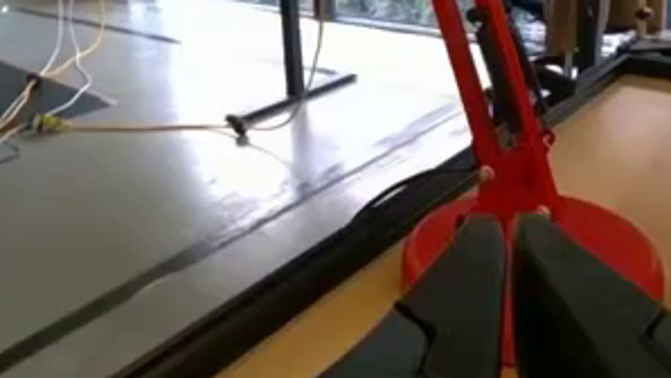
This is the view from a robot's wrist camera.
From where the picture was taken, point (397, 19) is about three hundred fifty-seven centimetres away.
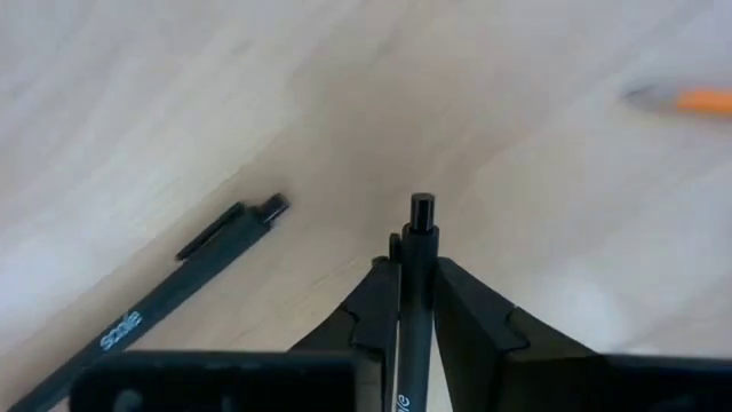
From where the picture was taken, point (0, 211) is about twelve centimetres away.
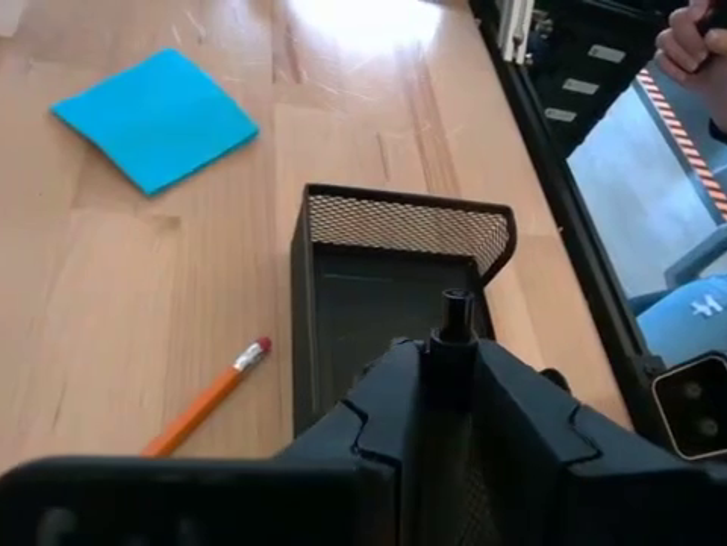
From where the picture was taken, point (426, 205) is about twenty-three centimetres away.
